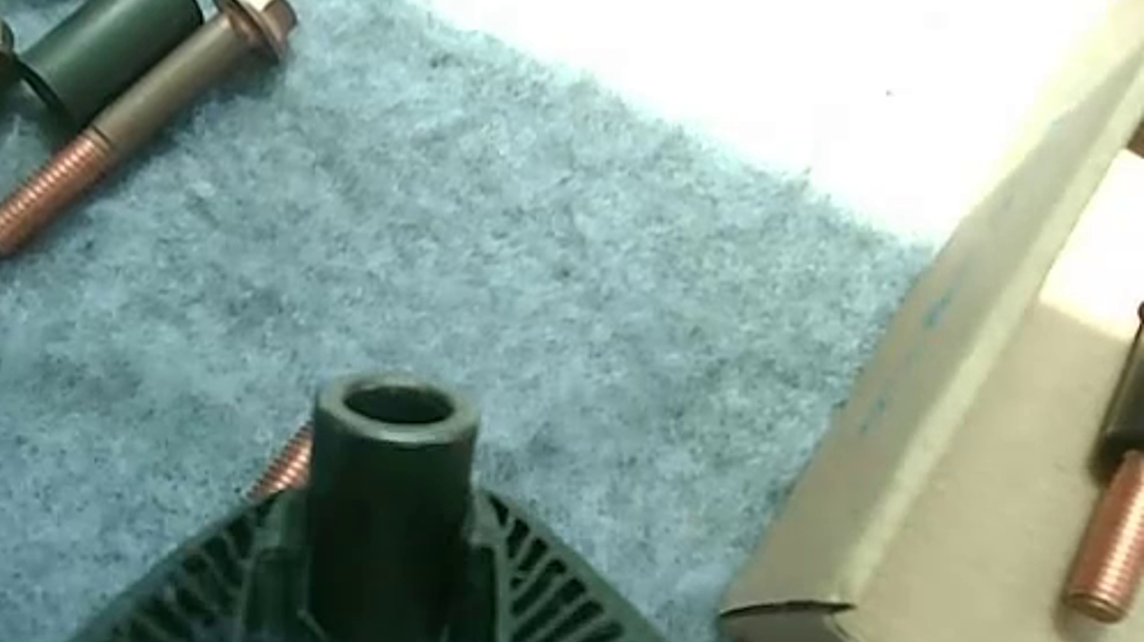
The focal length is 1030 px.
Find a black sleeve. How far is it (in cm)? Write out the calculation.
Location: (392, 463)
Edges: (304, 537), (464, 553)
Size in the image = √((464 - 304)² + (553 - 537)²) = 161 px
True size ≈ 1.9 cm
Depth = focal length · true size / size in the image = 1030 · 1.9 / 161 = 12.2 cm
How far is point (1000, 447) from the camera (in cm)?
19.6
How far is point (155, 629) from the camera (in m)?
0.098
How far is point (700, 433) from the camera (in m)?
0.195
